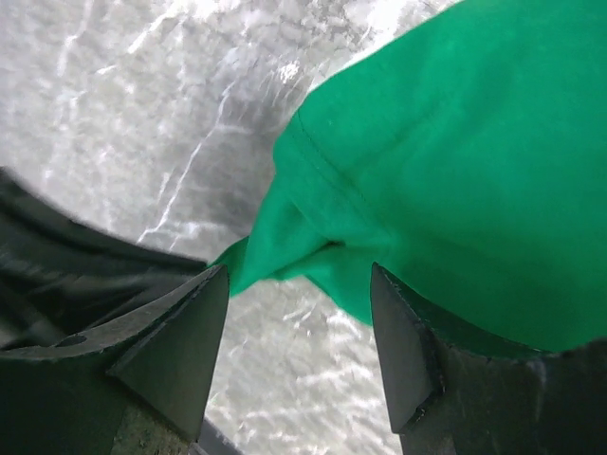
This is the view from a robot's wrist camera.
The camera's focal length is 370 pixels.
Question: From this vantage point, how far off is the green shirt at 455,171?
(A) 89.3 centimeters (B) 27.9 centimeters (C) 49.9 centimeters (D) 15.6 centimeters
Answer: (D)

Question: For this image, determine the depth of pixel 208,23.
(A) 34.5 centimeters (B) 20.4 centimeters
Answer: (B)

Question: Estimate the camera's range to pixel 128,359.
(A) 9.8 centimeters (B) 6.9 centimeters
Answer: (B)

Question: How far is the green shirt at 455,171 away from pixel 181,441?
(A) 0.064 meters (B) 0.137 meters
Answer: (B)

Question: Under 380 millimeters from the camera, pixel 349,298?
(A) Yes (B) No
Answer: (A)

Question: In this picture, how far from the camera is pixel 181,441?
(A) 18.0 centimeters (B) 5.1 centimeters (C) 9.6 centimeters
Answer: (C)

